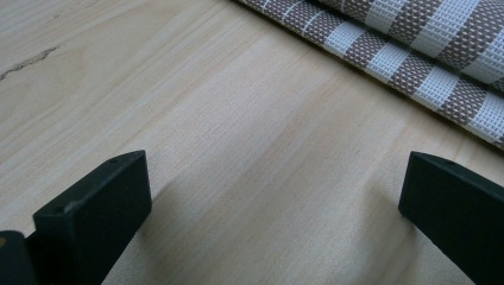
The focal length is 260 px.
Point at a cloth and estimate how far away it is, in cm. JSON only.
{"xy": [455, 95], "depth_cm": 10.7}
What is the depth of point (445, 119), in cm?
11.5
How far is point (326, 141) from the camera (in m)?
0.110
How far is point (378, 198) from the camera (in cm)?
10.0
